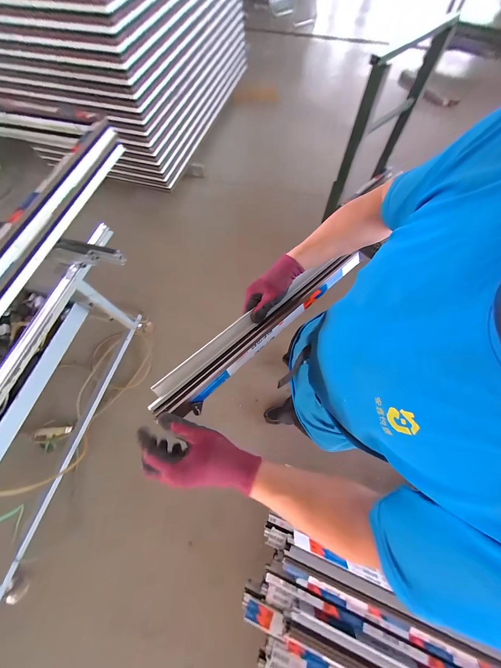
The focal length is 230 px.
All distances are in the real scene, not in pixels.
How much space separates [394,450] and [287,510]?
0.561ft

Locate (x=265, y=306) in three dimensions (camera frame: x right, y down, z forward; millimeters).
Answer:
(33, -58, 485)

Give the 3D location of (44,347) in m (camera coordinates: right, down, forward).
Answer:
(-0.947, 0.062, 1.038)

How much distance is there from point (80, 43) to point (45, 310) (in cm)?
172.6

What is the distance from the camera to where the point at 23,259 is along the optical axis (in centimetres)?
83.0

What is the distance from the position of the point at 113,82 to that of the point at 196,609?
289.7cm

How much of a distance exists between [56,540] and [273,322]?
1.853m

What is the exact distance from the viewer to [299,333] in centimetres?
67.4

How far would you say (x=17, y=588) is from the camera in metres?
1.128

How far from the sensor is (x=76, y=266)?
103.3 cm

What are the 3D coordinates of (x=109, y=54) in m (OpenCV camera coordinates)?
(-0.860, -1.700, 1.374)

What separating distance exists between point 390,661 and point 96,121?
7.815 ft

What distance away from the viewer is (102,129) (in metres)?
1.031

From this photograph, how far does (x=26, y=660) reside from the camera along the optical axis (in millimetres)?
1100

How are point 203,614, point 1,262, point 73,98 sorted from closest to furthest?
1. point 1,262
2. point 203,614
3. point 73,98

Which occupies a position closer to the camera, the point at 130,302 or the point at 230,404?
the point at 230,404

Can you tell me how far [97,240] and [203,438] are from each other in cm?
122.2

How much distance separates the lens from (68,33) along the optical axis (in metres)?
1.387

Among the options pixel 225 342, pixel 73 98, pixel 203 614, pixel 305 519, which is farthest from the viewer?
pixel 73 98

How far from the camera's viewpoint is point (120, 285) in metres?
1.562

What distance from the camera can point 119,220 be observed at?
131.5 centimetres

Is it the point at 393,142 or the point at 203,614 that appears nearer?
the point at 203,614

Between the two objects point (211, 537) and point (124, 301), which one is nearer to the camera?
point (211, 537)
